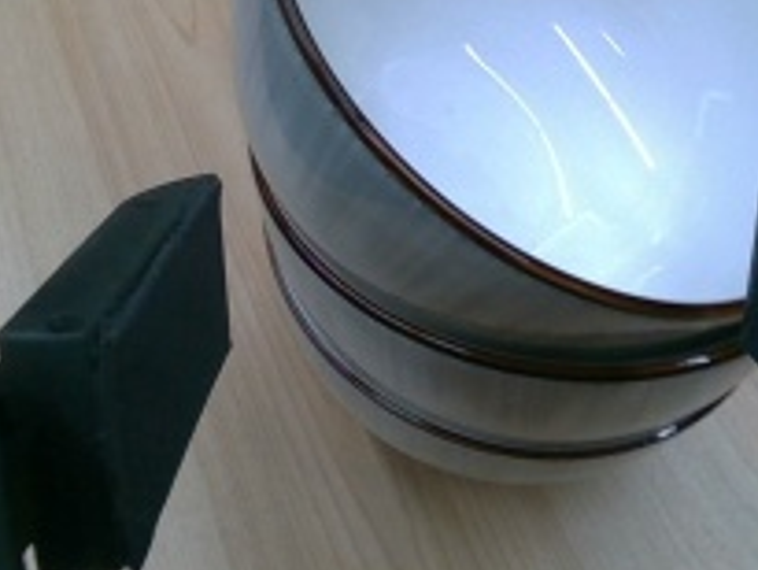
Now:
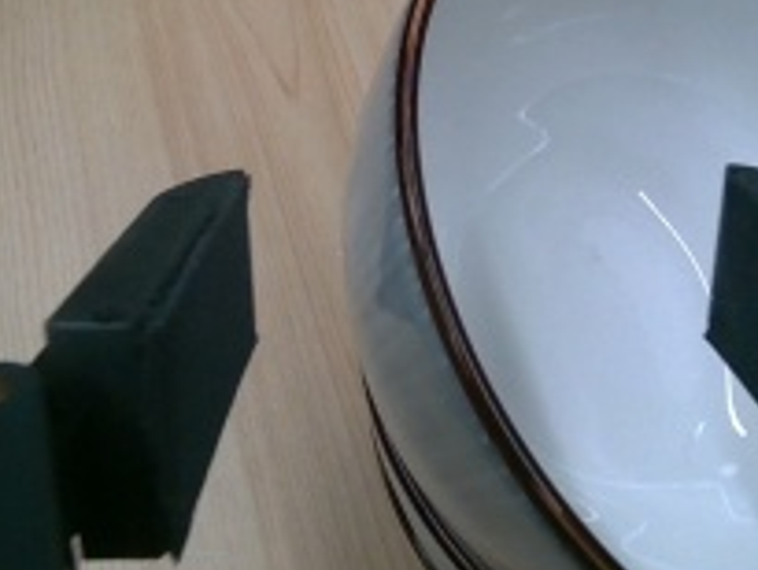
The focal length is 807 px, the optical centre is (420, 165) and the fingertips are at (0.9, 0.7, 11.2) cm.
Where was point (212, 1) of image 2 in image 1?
out of view
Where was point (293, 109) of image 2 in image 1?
[193, 52]
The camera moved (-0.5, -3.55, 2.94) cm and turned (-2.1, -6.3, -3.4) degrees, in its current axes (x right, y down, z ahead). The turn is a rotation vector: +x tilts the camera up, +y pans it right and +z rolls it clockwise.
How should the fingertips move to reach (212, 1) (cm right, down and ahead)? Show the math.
In image 1: out of view, so can't triangulate
Depth: about 28.1 cm
Right of the camera = (x - centre x) * depth / focal length = (212 - 420) * 28.1 / 807 = -7.2 cm
Down from the camera = (y - centre y) * depth / focal length = (1 - 165) * 28.1 / 807 = -5.7 cm
From the fingertips = (right, down, depth) - fingertips = (-7.2, -5.7, 28.1) - (0.9, 0.7, 11.2) = (-8.1, -6.4, 16.9) cm
If I closed now, would that point be between the fingertips? no
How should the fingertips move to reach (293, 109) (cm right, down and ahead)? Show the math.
In image 1: (193, 52)
Lens distortion: small
With the camera's turn undone = (193, 52) rotated by (2.1, 6.3, 3.4) degrees = (293, 14)
Shift in y = 14 - 109 = -95 px
Pixels from centre = 14 - 165 = -151 px
Depth = (focal length * move down - pixels from centre * move ahead) / shift = (807 * (-3.55) - (-151) * 2.94) / (-95) = (-2864.85 - (-443.94)) / (-95) = -2420.91 / (-95) = 25.5 cm
Right of the camera = (x - centre x) * depth / focal length = (293 - 420) * 25.5 / 807 = -4.0 cm
Down from the camera = (y - centre y) * depth / focal length = (109 - 165) * 25.5 / 807 = -1.8 cm
From the fingertips = (right, down, depth) - fingertips = (-4.0, -1.8, 25.5) - (0.9, 0.7, 11.2) = (-4.9, -2.5, 14.3) cm
If I closed now, would that point be between the fingertips? no
